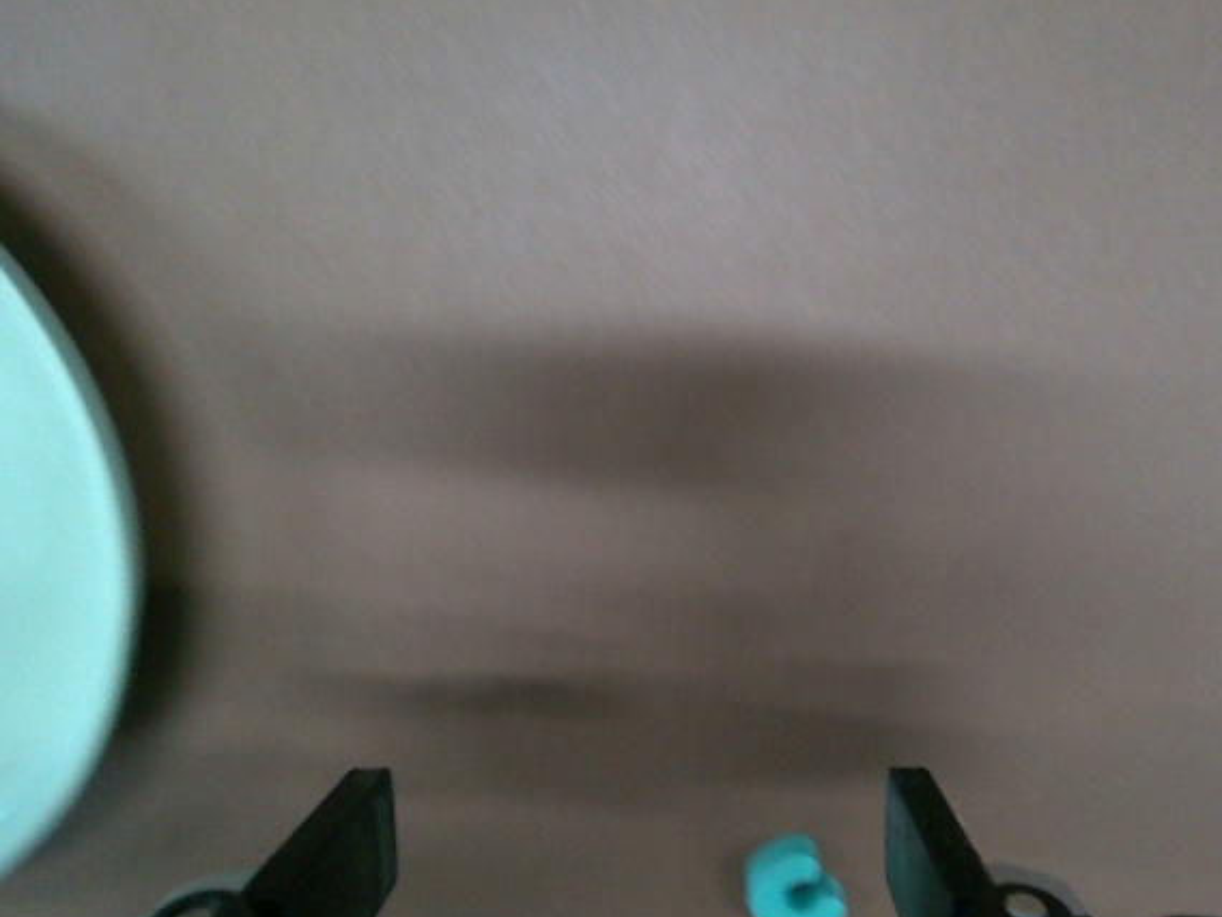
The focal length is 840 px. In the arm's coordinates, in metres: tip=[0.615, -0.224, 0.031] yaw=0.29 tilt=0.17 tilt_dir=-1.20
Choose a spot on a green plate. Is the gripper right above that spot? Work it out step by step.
Green plate: pixel (52, 614)
Going straight down, the gripper lands at: (650, 685)
Error right in the image ≈ -0.131 m
Error up in the image ≈ 0.027 m
Image right, in the arm's axes = (cos(yaw), sin(yaw)) = (cos(0.29), sin(0.29)) = (0.958, 0.286)
Image up, in the arm's axes = (-sin(yaw), cos(yaw)) = (-0.286, 0.958)
Move = error right × image right + error up × image up = -0.131 × (0.958, 0.286) + 0.027 × (-0.286, 0.958) = (-0.133, -0.012) m
Target = tip + move = (0.615, -0.224) + (-0.133, -0.012) = (0.482, -0.236) m
Distance to move = √((-0.133)² + (-0.012)²) = 0.134 m
Lined up (within 0.02 m)? 0.134 ≥ 0.02, so no
